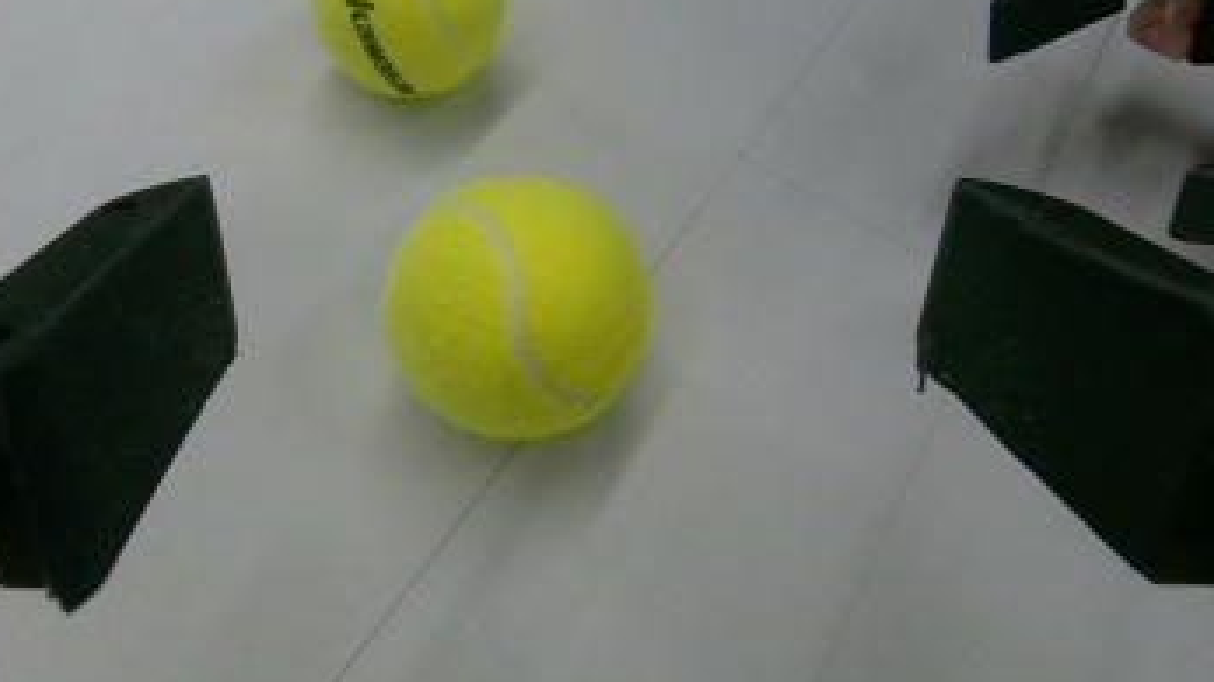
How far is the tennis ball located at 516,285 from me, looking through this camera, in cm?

16.4cm

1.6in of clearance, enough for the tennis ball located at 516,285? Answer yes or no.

No

